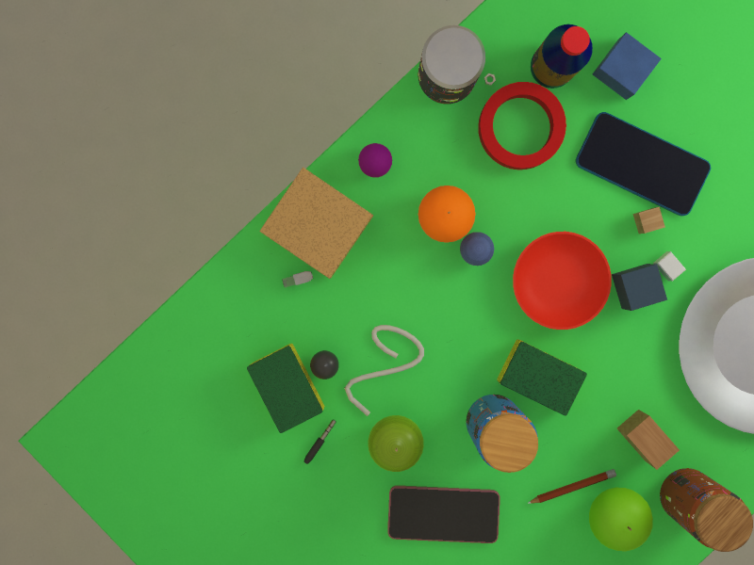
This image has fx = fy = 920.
Work out which of the spot at pixel <310, 153> and the pencil located at <574, 486> is closer to the camera.
The pencil located at <574, 486>.
Work out which of the cube located at <639, 286> and the spot at pixel <271, 188> is closer to the camera.
The cube located at <639, 286>.
What is the distance between the pencil located at <574, 486> and the spot at pixel <271, 188>, measured point to point, in centimetres?
115.9 cm.
Along the viewing direction, how far away is the box located at <316, 223>, in centimetres?
113.4 cm.
How far away from the viewer does the spot at pixel <557, 1> sit, in centimetres?
116.8 cm.
What distance separates the cube located at <639, 286> from the box located at <316, 223>, in centimetres?
40.6 cm.
What distance is the spot at pixel <611, 159> from the camera at, in centimetres?
116.5 cm.
Is the spot at pixel <366, 257> more than 200 cm from where the picture was taken? Answer yes or no.
No.
